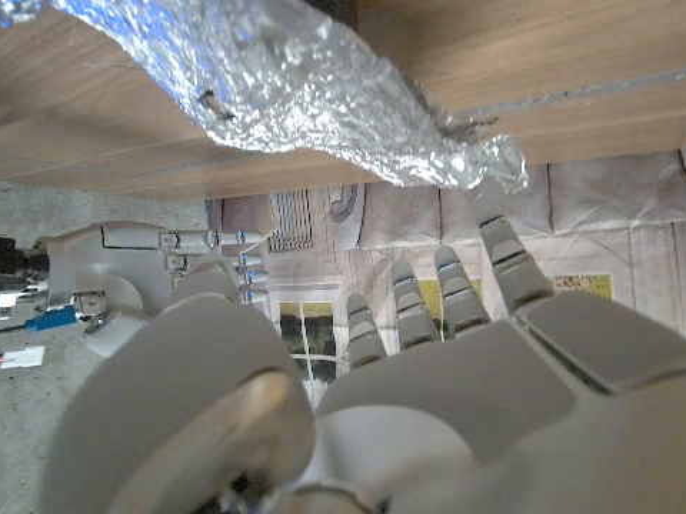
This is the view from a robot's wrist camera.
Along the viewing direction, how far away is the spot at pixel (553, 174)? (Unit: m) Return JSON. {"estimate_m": 0.489}
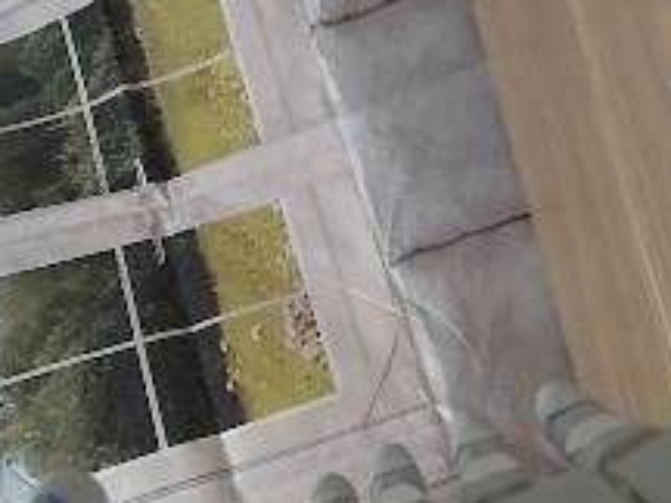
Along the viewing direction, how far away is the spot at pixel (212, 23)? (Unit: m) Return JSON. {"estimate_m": 0.575}
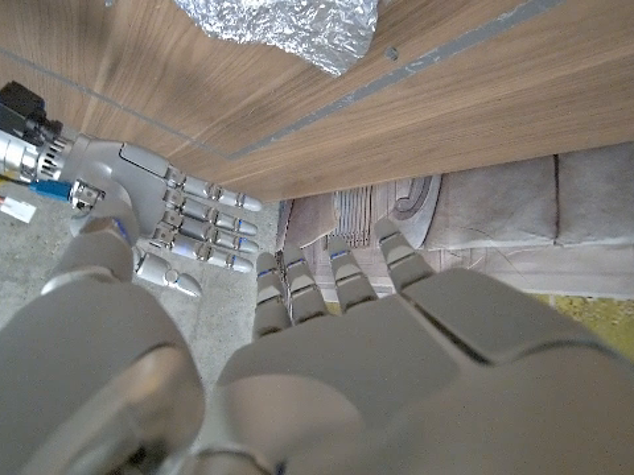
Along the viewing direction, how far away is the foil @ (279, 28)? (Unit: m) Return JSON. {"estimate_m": 0.297}
